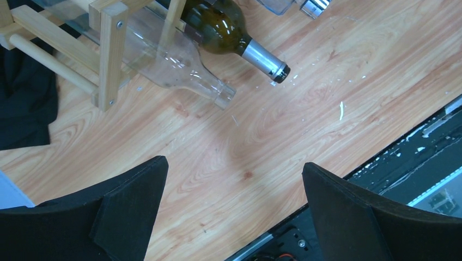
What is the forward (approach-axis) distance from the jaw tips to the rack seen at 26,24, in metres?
0.149m
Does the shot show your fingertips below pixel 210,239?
no
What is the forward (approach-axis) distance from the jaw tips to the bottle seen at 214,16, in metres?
0.216m
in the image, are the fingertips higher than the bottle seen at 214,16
no
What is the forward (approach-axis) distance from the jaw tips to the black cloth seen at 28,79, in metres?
0.210m
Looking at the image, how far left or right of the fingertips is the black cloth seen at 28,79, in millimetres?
327mm to the left
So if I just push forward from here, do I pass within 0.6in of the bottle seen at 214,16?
no
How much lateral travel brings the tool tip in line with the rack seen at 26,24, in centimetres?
21.3cm to the left
